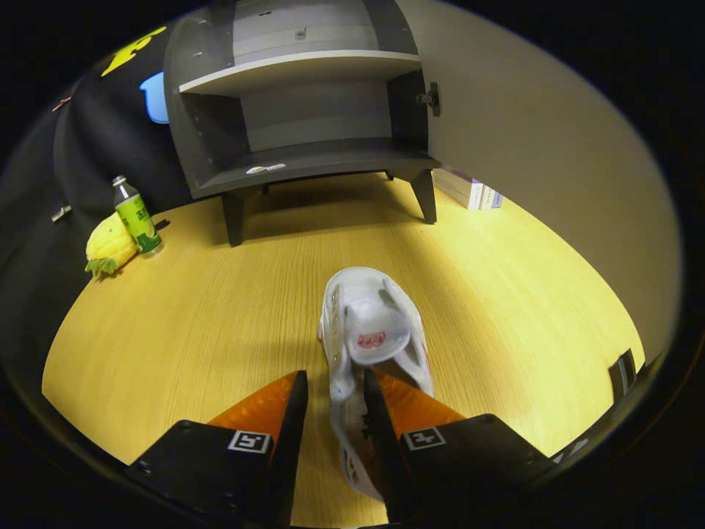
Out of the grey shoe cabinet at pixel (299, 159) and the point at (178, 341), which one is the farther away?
The grey shoe cabinet at pixel (299, 159)

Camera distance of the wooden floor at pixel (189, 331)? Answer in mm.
221 millimetres

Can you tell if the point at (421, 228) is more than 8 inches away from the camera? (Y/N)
Y

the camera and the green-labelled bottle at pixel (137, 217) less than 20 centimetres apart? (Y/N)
N

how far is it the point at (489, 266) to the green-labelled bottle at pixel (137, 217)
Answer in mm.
608 millimetres

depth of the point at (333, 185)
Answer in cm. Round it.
56 centimetres

